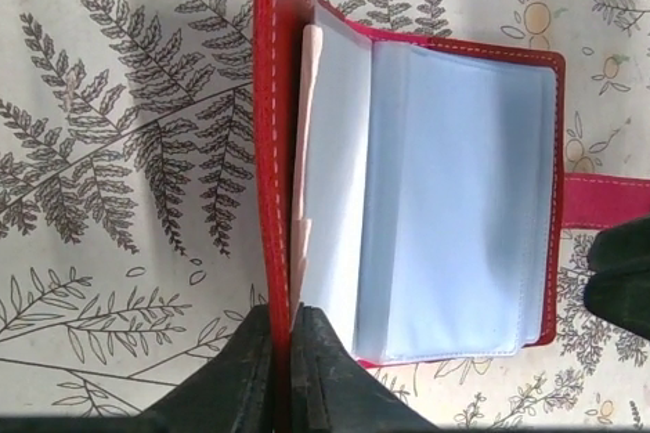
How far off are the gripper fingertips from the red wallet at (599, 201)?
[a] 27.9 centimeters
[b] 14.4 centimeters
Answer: b
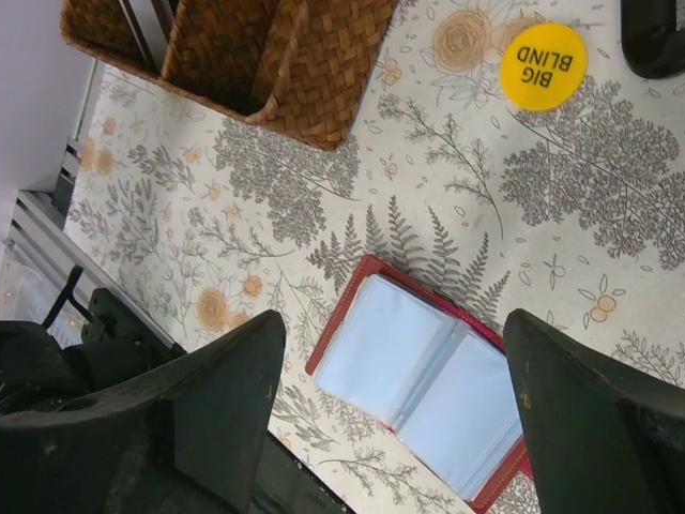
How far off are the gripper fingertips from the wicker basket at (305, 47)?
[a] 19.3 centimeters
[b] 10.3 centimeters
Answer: a
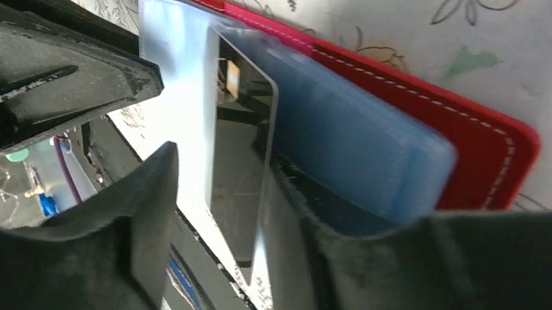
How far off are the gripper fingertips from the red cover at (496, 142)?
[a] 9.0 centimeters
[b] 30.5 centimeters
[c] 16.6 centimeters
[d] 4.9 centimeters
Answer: a
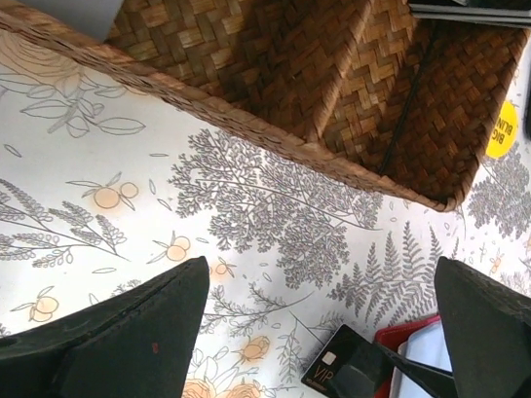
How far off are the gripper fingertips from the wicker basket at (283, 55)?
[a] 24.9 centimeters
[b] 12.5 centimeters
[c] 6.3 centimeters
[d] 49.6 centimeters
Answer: b
